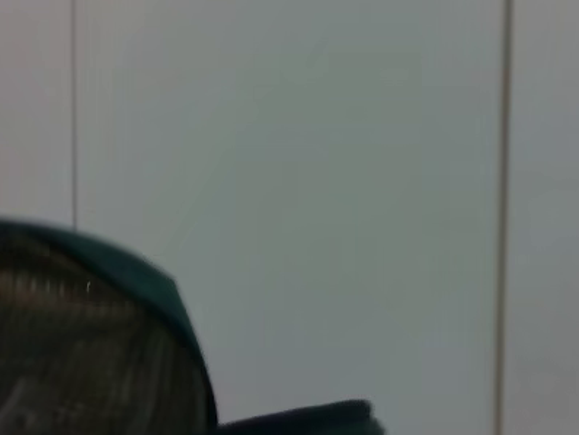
Q: Can you tell me which is farther away, the surface at [300, 288] or the surface at [79, 144]?
A: surface at [79, 144]
Q: Guess how far the surface at [284, 57] is from the lens. In cm, please. Leave out the unit.
A: 53.8
Q: The surface at [42, 134] vs the surface at [224, 162]: is the first one farther from the camera? Return a boolean.
A: True
Q: Please give distance of the surface at [79, 144] from the surface at [42, 134]. In cm, please. Leave out the unit.
A: 4.7
Q: For this image, determine the depth of the surface at [61, 216]. In cm, please. Leave out the unit.
A: 69.3
